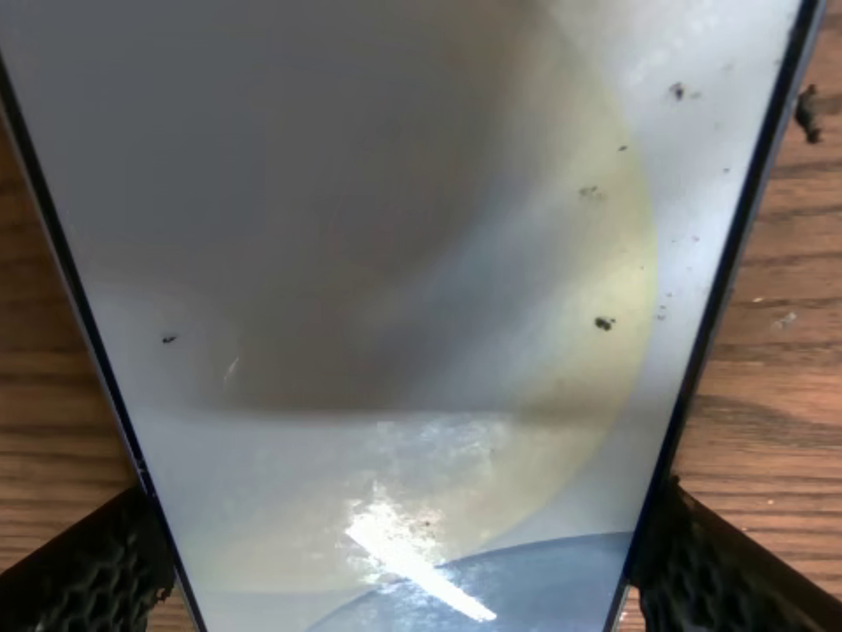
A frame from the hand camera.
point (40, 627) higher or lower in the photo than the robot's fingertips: Lower.
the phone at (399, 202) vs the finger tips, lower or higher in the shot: Higher.
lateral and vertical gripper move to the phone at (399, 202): 0 centimeters to the right, 6 centimeters up.
